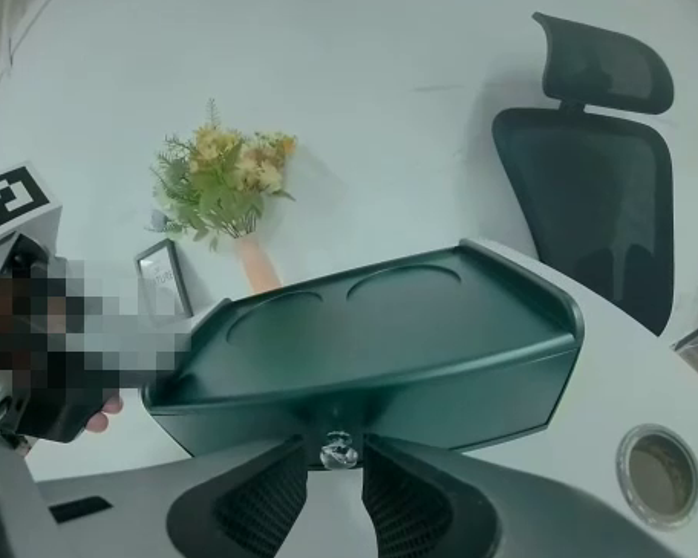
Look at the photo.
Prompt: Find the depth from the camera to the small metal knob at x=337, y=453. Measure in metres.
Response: I'd say 0.091 metres.

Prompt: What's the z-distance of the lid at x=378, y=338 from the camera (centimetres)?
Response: The camera is 12.6 centimetres from the lid at x=378, y=338.

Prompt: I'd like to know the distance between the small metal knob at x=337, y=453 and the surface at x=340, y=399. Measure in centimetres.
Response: I get 2.7 centimetres.

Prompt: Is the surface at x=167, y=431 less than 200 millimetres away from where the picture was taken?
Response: Yes.

